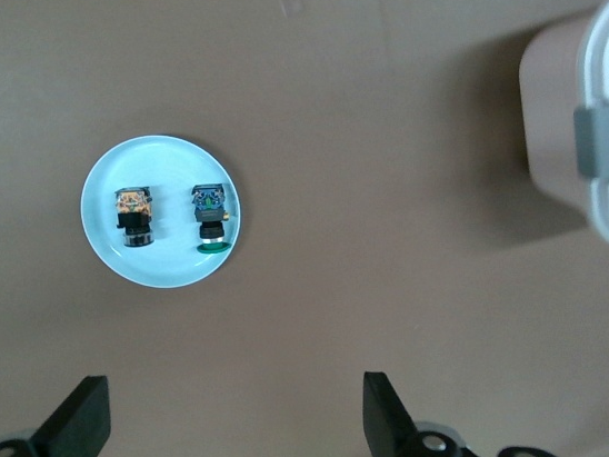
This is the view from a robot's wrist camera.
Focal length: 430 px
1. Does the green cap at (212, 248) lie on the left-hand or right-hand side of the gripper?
In this image, the green cap at (212, 248) sits on the gripper's left.
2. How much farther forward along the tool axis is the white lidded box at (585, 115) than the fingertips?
Along where the gripper points, the separation between its tips and the white lidded box at (585, 115) is 212 mm.
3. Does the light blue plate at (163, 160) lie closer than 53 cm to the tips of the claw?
Yes.
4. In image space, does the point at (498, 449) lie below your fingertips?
Yes.
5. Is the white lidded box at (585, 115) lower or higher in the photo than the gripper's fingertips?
The white lidded box at (585, 115) is higher in the photo.
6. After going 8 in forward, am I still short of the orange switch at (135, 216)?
Yes.
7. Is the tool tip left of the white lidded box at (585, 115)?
Yes.
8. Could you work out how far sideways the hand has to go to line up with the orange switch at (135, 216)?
The left/right gap between the gripper fingers and the orange switch at (135, 216) measures 139 mm left.
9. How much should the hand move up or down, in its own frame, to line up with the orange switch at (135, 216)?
The TCP, moving up or down in the end effector's frame to center on the orange switch at (135, 216), needs to go 37 mm up.
